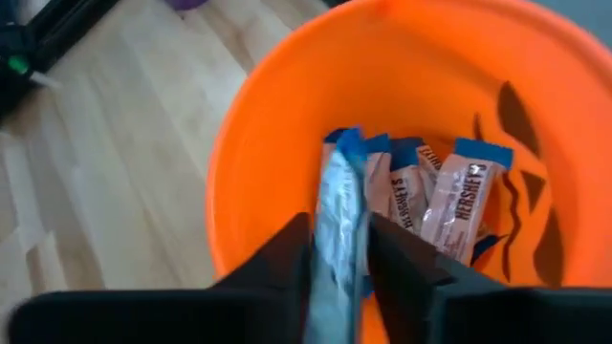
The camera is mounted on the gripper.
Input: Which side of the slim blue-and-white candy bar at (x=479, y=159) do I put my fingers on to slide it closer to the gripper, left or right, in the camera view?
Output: right
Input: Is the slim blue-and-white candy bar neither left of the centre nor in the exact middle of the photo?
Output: yes
